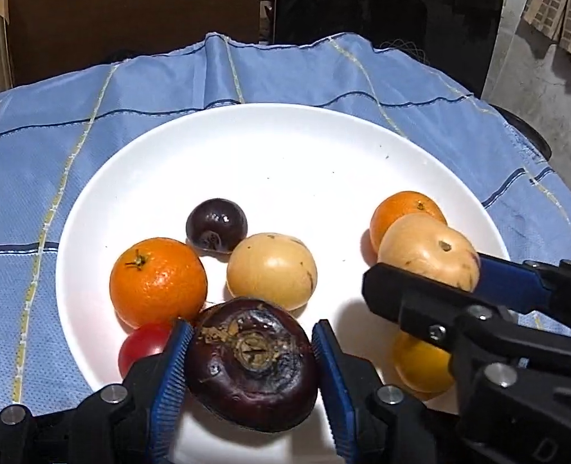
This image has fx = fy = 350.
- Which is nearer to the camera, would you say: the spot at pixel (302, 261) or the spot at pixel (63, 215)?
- The spot at pixel (302, 261).
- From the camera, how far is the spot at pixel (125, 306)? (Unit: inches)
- Approximately 5.2 inches.
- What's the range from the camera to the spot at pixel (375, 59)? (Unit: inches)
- Approximately 17.6 inches.
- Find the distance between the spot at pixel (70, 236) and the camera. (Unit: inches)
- Approximately 6.1 inches.
